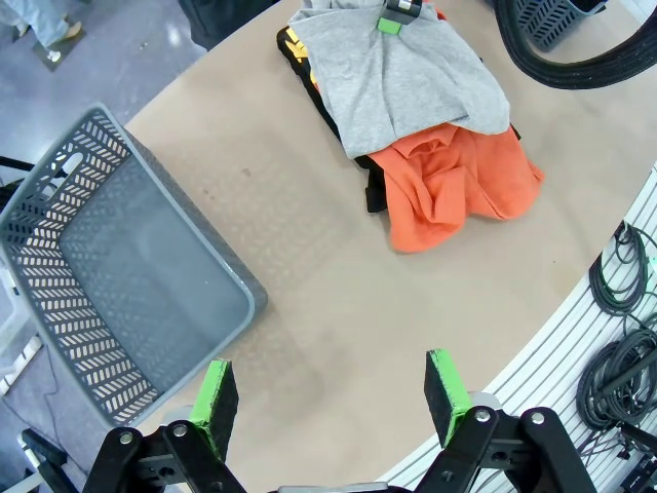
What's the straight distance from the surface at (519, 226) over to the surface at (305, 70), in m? 0.340 m.
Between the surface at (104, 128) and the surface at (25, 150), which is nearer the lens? The surface at (104, 128).
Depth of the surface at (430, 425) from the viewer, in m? 0.424 m.
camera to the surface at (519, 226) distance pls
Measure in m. 0.441 m.
